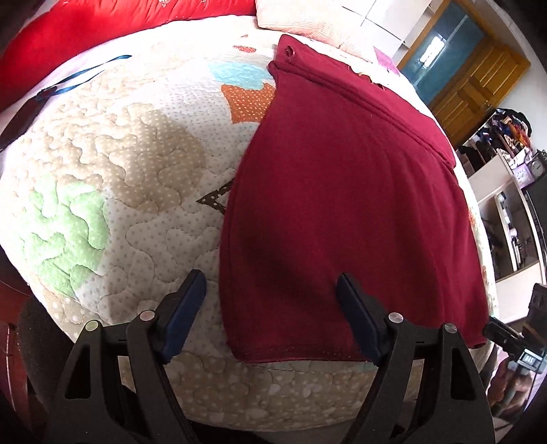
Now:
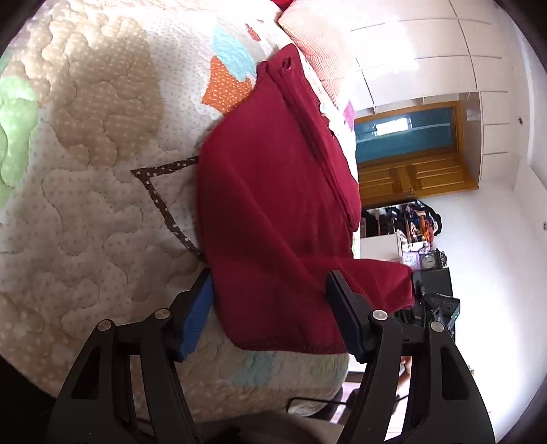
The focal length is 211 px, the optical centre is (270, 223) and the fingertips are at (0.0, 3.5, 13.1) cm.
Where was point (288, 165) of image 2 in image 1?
[347, 132]
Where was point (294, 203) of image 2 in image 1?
[372, 162]
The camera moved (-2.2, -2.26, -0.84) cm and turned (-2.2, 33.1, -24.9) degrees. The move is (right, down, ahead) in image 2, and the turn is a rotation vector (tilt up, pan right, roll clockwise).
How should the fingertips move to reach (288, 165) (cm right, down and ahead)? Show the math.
In image 1: (347, 132)
Lens distortion: too large to triangulate
Estimated depth ≈ 23.4 cm
Right of the camera ≈ 2.1 cm
Down from the camera ≈ -6.7 cm
From the fingertips = (right, down, depth) - fingertips = (2.1, -6.7, 23.4) - (0.0, 3.5, 13.1) = (2.1, -10.2, 10.3) cm
Between the fingers? no
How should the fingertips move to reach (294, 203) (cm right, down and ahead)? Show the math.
In image 1: (372, 162)
Lens distortion: too large to triangulate
Estimated depth ≈ 23.4 cm
Right of the camera = (x - centre x) * depth / focal length = (294 - 270) * 23.4 / 211 = 2.7 cm
Down from the camera = (y - centre y) * depth / focal length = (203 - 223) * 23.4 / 211 = -2.2 cm
From the fingertips = (right, down, depth) - fingertips = (2.7, -2.2, 23.4) - (0.0, 3.5, 13.1) = (2.7, -5.7, 10.3) cm
Between the fingers? no
